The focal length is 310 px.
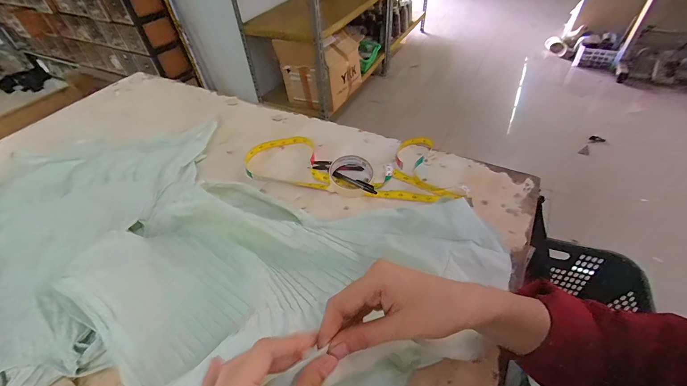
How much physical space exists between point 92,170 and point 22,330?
0.303m

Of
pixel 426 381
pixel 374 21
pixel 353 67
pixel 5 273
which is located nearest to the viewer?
pixel 426 381

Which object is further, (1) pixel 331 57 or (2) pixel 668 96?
(2) pixel 668 96

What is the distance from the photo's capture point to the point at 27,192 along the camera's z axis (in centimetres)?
55.0

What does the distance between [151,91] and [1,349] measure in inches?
28.13

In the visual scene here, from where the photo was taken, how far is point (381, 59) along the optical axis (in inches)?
88.32

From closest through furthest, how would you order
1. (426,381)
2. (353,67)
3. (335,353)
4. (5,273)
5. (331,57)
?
(335,353), (426,381), (5,273), (331,57), (353,67)

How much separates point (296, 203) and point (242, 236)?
116 mm

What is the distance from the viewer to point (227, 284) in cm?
45.4

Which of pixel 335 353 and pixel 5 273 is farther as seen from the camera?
pixel 5 273

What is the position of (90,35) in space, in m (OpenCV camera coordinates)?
(-1.691, -1.055, 2.056)

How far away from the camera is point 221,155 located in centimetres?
68.1

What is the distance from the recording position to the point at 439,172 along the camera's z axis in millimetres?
598

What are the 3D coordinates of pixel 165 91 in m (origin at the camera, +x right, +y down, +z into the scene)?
(-0.511, -0.292, 0.881)

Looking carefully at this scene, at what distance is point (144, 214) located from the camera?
1.761ft

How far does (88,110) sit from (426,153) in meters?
0.916

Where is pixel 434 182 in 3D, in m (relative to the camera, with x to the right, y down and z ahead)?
(0.171, -0.019, 0.579)

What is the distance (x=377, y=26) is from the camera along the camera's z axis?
7.815ft

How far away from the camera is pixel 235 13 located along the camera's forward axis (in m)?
1.605

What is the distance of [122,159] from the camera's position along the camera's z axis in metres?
0.614

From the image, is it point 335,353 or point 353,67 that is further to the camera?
point 353,67

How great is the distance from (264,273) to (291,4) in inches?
55.46

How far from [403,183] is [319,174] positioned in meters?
0.162
